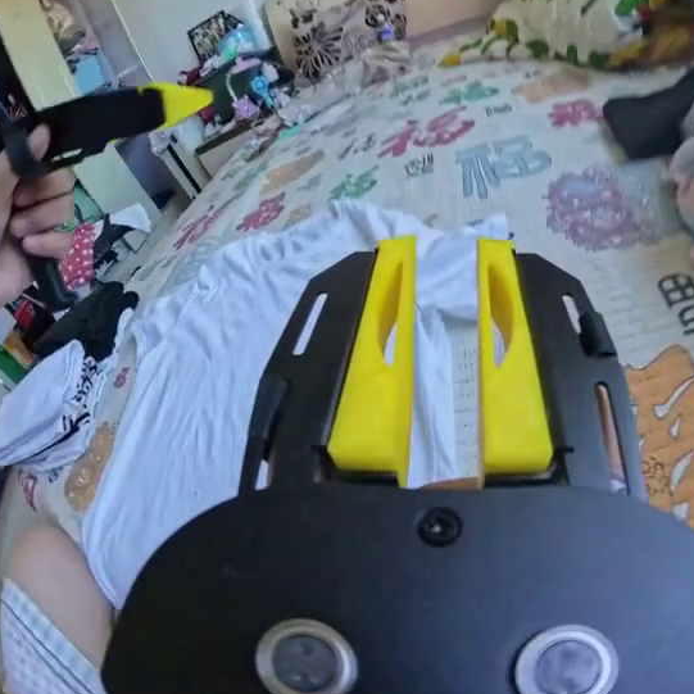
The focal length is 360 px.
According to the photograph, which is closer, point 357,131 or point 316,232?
point 316,232

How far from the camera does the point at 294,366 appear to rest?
3.37 inches

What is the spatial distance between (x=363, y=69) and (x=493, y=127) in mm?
938

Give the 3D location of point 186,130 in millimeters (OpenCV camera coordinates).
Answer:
(-994, -1143, 1762)

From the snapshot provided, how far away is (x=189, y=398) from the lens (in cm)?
45.0

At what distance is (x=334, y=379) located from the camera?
0.080 m

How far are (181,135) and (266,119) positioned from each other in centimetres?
65.5

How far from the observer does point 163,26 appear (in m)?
1.637

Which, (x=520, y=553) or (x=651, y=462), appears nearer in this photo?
(x=520, y=553)

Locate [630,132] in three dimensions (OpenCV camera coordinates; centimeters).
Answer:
(34.8, -25.3, 29.6)

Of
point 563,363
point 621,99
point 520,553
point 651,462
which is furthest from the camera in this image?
point 621,99

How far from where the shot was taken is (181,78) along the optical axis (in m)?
1.632

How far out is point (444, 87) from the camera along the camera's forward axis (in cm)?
74.1

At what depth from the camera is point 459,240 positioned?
1.214ft

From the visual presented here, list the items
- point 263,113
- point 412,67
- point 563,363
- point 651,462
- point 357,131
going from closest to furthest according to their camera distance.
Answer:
point 563,363 → point 651,462 → point 357,131 → point 412,67 → point 263,113

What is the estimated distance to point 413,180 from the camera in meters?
0.495

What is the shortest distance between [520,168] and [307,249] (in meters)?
0.321

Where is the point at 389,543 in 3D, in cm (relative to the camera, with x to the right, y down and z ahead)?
(0.5, 3.0, 5.2)

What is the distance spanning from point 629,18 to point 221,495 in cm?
96.5

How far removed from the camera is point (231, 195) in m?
0.930

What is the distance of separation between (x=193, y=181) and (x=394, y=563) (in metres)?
2.383

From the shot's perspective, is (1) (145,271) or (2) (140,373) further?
(1) (145,271)

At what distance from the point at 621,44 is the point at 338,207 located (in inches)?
25.48
